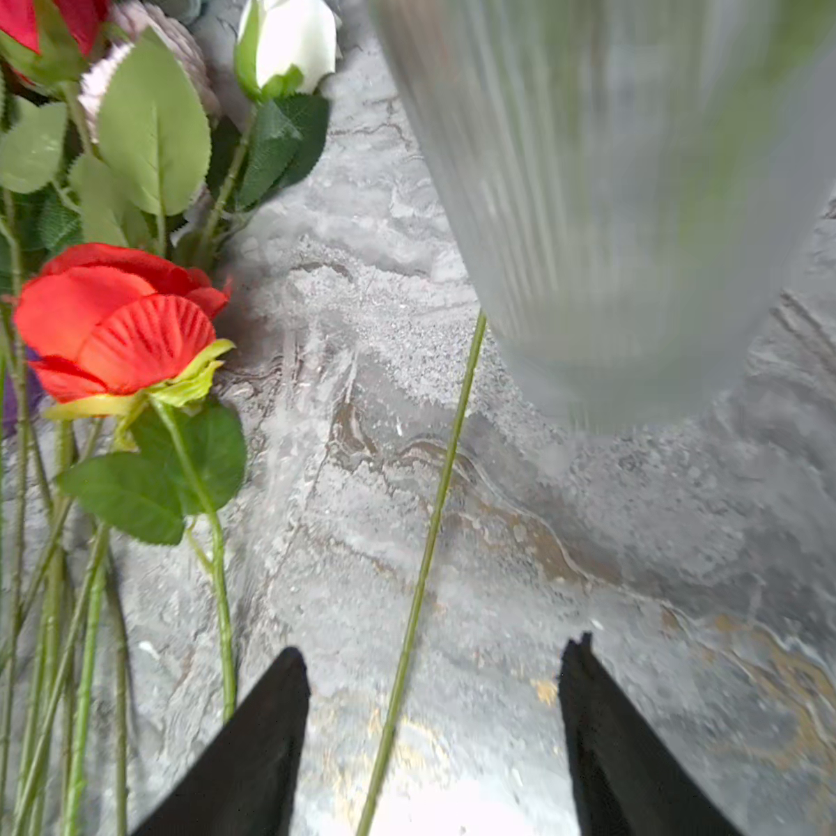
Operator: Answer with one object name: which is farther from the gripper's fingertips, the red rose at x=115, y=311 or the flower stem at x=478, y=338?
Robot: the red rose
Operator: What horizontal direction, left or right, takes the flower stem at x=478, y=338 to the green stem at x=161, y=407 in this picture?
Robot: left
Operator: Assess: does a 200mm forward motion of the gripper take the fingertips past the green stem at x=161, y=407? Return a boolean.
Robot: true
